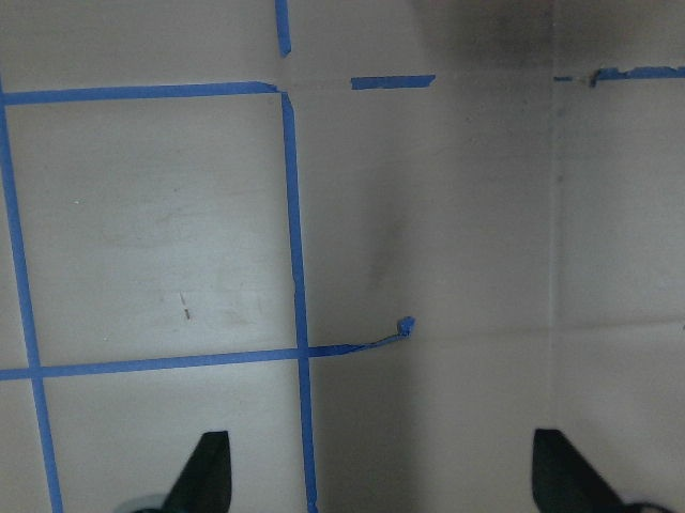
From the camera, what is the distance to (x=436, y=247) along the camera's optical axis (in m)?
0.459

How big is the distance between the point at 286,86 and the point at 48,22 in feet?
0.654

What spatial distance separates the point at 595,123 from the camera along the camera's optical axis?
1.488 feet

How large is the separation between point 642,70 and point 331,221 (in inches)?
12.41

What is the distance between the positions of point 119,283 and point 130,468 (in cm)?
17.9

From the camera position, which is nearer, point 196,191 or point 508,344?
point 196,191

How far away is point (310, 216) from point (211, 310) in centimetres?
12.5

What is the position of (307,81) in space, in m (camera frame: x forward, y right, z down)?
(0.429, -0.032, -0.153)

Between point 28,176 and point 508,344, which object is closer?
point 28,176

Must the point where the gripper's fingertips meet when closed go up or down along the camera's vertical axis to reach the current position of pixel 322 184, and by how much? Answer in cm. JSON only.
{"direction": "up", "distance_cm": 12.4}

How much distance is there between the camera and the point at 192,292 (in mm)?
448

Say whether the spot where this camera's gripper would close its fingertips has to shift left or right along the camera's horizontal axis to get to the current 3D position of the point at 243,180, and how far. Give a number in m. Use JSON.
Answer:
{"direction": "left", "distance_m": 0.102}

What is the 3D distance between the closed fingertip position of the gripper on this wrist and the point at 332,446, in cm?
34.5

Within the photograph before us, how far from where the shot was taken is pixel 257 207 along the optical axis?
1.448 feet

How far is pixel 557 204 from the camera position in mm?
462

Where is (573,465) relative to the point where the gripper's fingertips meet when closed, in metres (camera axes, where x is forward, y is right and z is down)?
(-0.039, 0.043, -0.007)

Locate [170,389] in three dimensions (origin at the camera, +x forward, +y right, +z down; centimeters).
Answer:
(46.0, -16.2, 12.2)

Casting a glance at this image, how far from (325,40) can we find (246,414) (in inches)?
13.64

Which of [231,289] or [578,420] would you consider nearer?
[231,289]

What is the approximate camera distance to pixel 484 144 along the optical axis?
44.9 centimetres

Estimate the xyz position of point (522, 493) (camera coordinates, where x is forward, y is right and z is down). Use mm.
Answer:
(505, 181, 240)

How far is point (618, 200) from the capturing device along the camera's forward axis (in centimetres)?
46.6

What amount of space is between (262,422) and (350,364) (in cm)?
10.0

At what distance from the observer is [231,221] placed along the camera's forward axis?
44.2 cm

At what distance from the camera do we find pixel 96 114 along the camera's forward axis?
42.0 centimetres
